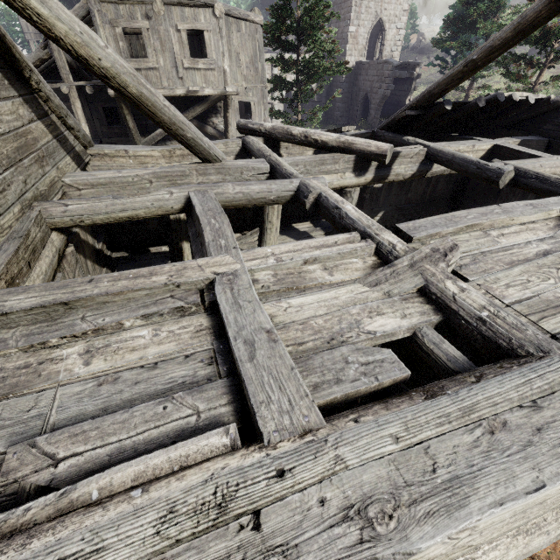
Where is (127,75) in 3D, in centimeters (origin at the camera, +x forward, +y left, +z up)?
(423, 231, 309)

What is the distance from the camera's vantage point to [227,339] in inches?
93.0

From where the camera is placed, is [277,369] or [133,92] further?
[133,92]

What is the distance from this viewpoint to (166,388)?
2113mm

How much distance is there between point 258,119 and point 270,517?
58.1ft

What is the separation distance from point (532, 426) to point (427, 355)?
873mm

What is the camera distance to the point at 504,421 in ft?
5.58

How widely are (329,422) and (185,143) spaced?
5634mm

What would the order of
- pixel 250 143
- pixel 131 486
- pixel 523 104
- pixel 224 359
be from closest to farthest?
pixel 131 486 → pixel 224 359 → pixel 250 143 → pixel 523 104

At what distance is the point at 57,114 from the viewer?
5.59 meters

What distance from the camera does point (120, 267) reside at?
8484mm

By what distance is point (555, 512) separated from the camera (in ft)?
5.47

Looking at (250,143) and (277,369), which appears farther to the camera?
(250,143)

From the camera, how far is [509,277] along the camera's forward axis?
3.05 meters

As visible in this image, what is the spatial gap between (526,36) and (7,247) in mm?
9575

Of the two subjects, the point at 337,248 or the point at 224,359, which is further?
the point at 337,248

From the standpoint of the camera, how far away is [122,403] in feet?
6.61

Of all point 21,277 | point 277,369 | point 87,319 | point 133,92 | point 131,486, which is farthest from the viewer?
point 133,92

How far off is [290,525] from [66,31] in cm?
557

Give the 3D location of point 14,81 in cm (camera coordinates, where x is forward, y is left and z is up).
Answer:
(431, 409, 305)

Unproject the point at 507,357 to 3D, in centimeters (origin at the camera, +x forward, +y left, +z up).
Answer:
(222, -181, -62)

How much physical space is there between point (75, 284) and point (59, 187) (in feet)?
11.5

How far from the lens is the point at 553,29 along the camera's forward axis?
11.1m
